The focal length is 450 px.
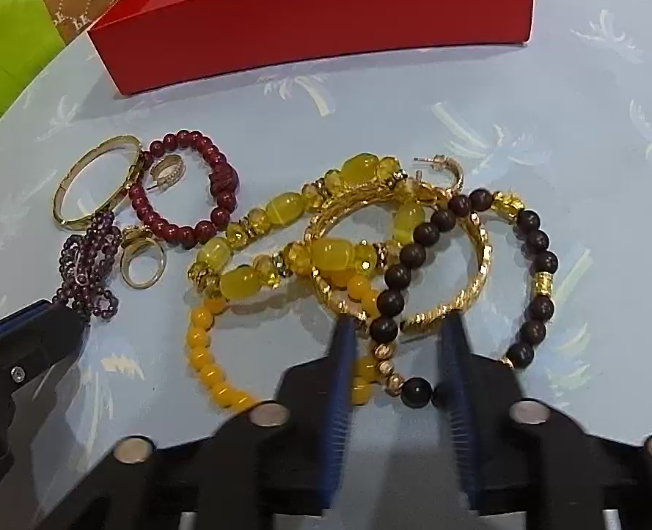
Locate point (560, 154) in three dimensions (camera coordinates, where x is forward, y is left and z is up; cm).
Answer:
(15.3, -8.9, 4.1)

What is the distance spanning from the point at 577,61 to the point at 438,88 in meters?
0.074

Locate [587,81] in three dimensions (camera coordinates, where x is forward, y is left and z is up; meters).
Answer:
(0.171, -0.118, 0.083)

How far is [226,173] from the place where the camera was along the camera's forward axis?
0.178 meters

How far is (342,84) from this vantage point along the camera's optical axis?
201mm

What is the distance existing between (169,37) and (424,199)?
164 millimetres

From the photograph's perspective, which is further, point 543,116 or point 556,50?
point 556,50

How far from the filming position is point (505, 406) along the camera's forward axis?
8.1 centimetres

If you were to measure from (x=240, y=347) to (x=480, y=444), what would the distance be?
88 millimetres

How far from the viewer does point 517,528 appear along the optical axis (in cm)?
9.5

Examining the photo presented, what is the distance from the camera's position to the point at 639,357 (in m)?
0.108

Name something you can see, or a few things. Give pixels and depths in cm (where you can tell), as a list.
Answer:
- small gold hoop earring (446, 164)
- open red box (325, 10): 19.1 cm

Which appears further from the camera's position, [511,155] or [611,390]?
[511,155]

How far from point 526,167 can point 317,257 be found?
0.276ft

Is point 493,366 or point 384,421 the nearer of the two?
point 493,366

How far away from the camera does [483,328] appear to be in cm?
12.7

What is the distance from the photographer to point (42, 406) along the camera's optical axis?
0.147m

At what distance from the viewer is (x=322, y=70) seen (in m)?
0.211
